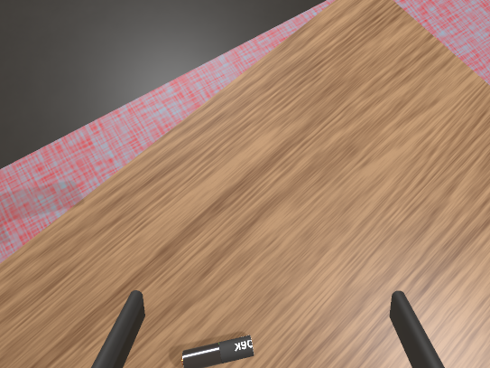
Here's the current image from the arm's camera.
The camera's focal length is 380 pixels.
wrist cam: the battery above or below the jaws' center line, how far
Moving 5 inches down aligns it.
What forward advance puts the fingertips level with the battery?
Something like 4 inches.
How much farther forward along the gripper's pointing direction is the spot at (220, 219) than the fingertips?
7 inches along the approach axis.
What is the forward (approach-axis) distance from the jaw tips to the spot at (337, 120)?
Approx. 9 inches.
